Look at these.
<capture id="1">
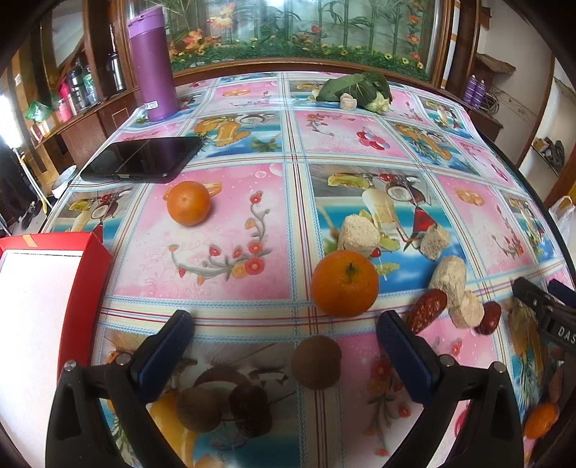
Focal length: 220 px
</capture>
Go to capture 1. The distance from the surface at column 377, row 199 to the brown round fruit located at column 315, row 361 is 5 inches.
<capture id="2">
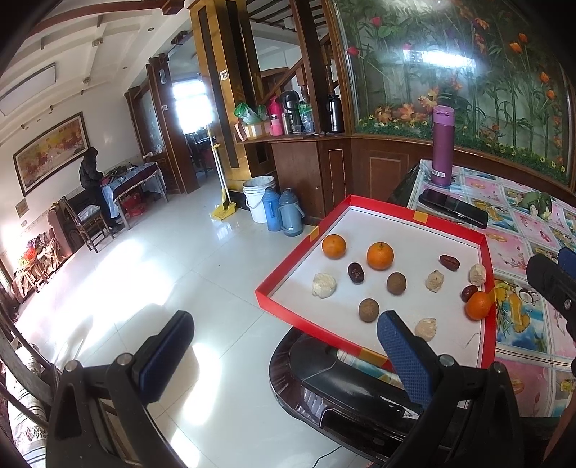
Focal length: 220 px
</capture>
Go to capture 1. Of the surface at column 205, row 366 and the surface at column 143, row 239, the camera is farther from the surface at column 143, row 239.
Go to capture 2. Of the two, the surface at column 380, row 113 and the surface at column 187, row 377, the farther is the surface at column 380, row 113.
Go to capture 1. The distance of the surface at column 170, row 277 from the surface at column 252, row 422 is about 4 inches.
